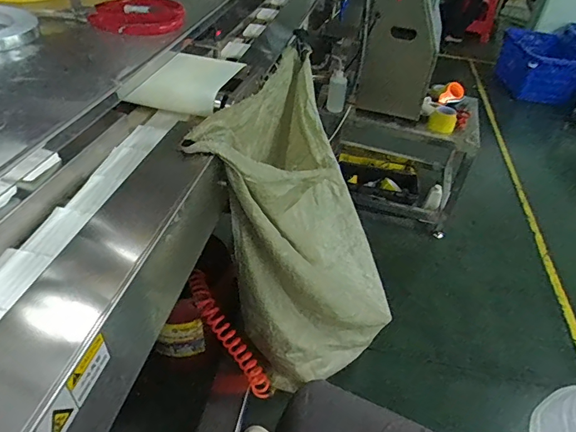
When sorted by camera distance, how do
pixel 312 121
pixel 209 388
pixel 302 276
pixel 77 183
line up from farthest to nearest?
pixel 209 388 > pixel 312 121 > pixel 302 276 > pixel 77 183

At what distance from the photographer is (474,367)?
1.39m

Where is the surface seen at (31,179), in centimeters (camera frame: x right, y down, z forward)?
(-36.6, -5.2, 62.1)

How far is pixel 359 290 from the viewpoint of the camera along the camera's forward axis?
50.66 inches

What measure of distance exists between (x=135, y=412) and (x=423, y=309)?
93.0 centimetres

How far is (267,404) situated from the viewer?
4.087ft

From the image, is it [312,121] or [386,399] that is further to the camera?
[386,399]

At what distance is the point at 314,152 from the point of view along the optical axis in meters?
1.14

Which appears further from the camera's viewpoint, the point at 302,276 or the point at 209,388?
the point at 209,388

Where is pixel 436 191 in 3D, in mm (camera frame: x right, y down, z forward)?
(650, -107, 1889)

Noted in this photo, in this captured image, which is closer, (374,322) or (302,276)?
(302,276)

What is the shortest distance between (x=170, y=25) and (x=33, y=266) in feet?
1.15

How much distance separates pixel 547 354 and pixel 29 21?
1640mm

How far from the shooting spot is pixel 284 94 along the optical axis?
117.7cm

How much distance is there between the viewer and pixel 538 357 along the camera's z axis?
1422mm

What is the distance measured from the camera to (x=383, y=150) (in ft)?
7.06

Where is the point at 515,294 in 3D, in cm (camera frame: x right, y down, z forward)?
(94.6, 32.5, 178.7)

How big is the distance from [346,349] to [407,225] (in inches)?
32.40

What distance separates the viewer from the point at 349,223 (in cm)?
138.3

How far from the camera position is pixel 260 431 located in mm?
1197

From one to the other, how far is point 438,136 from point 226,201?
111.4 centimetres

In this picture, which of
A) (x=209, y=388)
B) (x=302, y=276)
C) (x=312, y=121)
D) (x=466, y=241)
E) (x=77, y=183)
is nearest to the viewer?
(x=77, y=183)

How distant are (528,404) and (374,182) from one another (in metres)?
1.02
